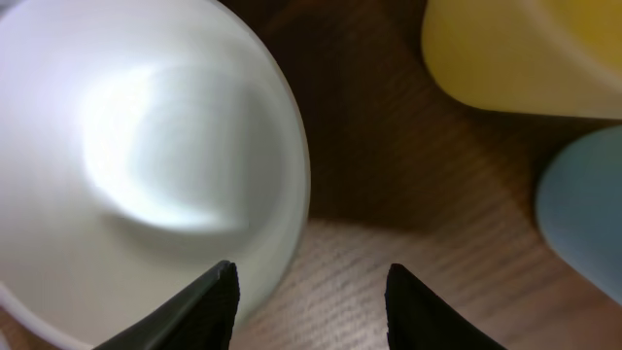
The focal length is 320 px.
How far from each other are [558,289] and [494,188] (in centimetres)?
4.9

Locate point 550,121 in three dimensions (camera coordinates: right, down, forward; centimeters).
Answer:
(9.4, -2.0, 12.1)

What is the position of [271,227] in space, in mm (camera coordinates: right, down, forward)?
(-15, 23, 131)

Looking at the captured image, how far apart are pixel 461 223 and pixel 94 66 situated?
0.15 m

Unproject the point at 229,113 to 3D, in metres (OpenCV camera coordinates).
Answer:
(-0.033, -0.025, 0.133)

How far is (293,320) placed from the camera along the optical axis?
0.14 metres

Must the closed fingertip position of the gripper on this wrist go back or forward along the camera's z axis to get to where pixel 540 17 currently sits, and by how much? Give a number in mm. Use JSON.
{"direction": "back", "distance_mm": 45}

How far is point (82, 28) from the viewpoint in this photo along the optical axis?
0.10 meters

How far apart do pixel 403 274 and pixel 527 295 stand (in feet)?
0.27

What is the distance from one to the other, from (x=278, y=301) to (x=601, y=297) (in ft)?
0.43

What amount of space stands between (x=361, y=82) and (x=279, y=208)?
2.43 inches

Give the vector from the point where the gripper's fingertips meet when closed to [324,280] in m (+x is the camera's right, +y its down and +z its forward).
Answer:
(0.007, 0.012, 0.043)

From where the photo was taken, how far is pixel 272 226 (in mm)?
131

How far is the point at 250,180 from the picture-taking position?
5.37 inches

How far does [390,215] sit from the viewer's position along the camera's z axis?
0.432 ft

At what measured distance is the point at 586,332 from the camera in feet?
0.41

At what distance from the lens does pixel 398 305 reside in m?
0.07

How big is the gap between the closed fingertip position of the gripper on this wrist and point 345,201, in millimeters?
48

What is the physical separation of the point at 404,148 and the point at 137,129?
114mm

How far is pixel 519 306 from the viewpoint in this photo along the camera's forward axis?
5.07 inches

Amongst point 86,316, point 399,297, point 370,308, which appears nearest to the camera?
point 399,297

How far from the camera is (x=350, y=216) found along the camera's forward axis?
0.13 meters

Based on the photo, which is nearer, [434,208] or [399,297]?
[399,297]

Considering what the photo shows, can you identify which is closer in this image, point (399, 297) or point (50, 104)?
point (399, 297)

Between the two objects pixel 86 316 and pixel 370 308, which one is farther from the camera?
pixel 370 308

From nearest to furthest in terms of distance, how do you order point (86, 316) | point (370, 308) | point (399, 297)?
1. point (399, 297)
2. point (86, 316)
3. point (370, 308)

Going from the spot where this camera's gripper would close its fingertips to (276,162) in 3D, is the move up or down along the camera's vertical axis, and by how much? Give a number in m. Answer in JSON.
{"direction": "up", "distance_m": 0.039}
